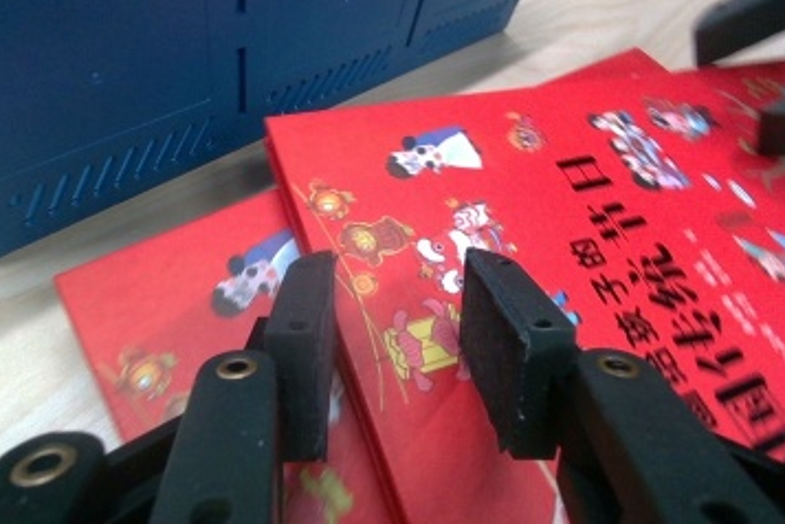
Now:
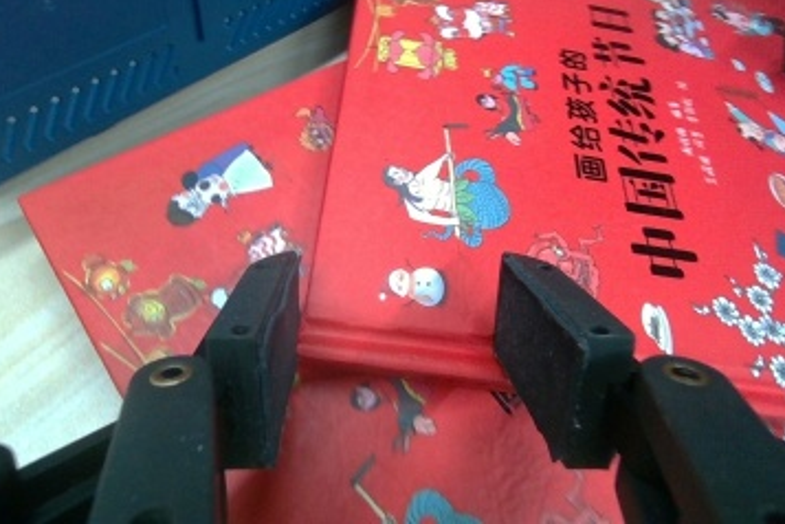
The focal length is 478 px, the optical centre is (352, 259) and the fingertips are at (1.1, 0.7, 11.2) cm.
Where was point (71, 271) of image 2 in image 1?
[107, 364]
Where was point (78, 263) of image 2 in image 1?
[115, 355]
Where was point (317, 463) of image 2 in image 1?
out of view
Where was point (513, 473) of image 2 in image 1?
out of view
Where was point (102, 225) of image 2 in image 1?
[142, 313]
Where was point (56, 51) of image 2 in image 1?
[96, 121]
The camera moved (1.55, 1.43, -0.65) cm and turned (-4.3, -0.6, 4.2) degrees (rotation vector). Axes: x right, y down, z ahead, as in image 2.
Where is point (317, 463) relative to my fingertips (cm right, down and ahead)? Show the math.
In image 1: out of view, so can't triangulate
Depth ≈ 10.3 cm
Right of the camera = (x - centre x) × depth / focal length = (317 - 352) × 10.3 / 478 = -0.8 cm
Down from the camera = (y - centre y) × depth / focal length = (463 - 259) × 10.3 / 478 = 4.4 cm
From the fingertips = (right, down, depth) - fingertips = (-0.8, 4.4, 10.3) - (1.1, 0.7, 11.2) = (-1.9, 3.7, -0.9) cm
Would the fingertips close on that exact spot? no
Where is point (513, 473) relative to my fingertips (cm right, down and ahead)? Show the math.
In image 1: out of view, so can't triangulate
Depth ≈ 10.6 cm
Right of the camera = (x - centre x) × depth / focal length = (513 - 352) × 10.6 / 478 = 3.6 cm
Down from the camera = (y - centre y) × depth / focal length = (473 - 259) × 10.6 / 478 = 4.7 cm
From the fingertips = (right, down, depth) - fingertips = (3.6, 4.7, 10.6) - (1.1, 0.7, 11.2) = (2.5, 4.0, -0.6) cm
Would the fingertips close on that exact spot? no
